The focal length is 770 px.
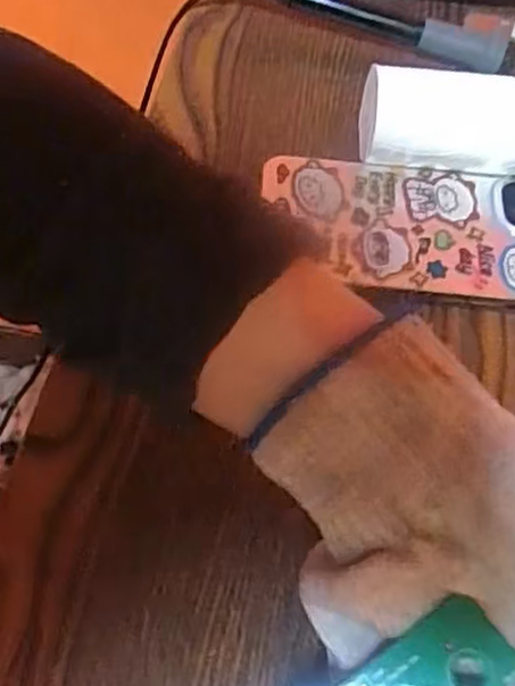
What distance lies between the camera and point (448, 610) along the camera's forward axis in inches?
8.17

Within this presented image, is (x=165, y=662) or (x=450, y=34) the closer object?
(x=165, y=662)

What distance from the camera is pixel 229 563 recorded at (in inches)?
10.85

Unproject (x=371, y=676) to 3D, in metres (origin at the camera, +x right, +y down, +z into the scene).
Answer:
(0.030, 0.089, 0.207)

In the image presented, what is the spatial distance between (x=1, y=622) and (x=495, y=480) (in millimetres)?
174

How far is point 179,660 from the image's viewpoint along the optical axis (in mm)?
260

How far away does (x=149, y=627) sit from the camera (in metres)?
0.27

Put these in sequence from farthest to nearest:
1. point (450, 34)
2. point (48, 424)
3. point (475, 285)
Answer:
point (450, 34), point (475, 285), point (48, 424)

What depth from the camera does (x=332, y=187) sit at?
0.35 meters

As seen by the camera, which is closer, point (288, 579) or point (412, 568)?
point (412, 568)

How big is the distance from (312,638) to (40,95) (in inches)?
8.09

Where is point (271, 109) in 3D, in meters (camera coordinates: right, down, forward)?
(0.007, -0.117, 0.384)

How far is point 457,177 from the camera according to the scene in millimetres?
354

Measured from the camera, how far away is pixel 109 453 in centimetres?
28.9

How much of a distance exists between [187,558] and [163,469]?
0.03 meters

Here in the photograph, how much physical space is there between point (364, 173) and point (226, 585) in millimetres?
192

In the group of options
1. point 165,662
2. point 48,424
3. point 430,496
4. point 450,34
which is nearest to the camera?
point 430,496

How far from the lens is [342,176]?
0.35 metres

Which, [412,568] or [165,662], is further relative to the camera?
[165,662]

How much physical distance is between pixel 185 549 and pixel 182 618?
0.02 metres

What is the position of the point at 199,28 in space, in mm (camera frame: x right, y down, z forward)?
(-31, -169, 411)

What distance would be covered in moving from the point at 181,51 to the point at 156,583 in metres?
0.28

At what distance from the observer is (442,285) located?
328 millimetres
